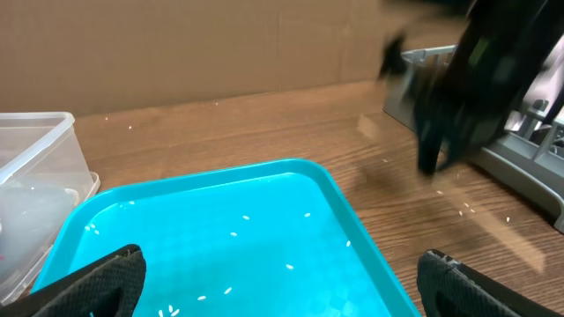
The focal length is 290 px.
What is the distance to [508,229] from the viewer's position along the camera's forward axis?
301 millimetres

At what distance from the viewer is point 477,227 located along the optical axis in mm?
304

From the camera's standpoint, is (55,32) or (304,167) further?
(55,32)

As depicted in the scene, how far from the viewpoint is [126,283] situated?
8.4cm

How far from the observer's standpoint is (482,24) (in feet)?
0.639

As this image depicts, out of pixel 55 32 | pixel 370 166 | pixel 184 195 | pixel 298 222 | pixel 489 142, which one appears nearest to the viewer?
pixel 489 142

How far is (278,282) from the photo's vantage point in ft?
0.841

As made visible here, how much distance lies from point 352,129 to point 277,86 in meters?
0.210

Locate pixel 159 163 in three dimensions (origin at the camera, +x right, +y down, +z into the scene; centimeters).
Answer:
(-17.7, 0.6, 41.2)

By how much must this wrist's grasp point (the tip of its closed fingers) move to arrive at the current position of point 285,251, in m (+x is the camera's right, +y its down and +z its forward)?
(0.004, 0.057, 0.187)

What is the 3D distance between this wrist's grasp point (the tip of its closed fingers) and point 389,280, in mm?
188

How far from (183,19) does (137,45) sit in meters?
0.094

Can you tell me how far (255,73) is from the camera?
1.920ft

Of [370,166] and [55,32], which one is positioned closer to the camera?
[370,166]

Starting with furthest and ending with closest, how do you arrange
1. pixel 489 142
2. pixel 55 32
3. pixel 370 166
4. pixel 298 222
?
pixel 55 32, pixel 370 166, pixel 298 222, pixel 489 142

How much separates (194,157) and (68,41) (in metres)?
0.307

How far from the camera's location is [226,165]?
40.5 cm

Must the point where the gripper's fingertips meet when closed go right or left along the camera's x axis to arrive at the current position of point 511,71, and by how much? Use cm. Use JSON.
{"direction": "right", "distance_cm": 15.7}

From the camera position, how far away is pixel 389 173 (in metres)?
0.383

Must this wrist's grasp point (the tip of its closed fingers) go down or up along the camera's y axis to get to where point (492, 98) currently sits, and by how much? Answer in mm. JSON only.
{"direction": "up", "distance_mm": 78}

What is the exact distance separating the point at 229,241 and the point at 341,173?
0.567ft

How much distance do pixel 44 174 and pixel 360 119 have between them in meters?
0.450

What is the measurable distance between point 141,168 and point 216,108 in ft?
0.666

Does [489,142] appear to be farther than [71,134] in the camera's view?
No

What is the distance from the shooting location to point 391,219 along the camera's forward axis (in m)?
0.315

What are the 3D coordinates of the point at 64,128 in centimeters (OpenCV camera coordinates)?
(-24.1, -3.5, 31.3)

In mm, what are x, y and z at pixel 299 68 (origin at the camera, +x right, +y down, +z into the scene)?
(35, -192, 603)
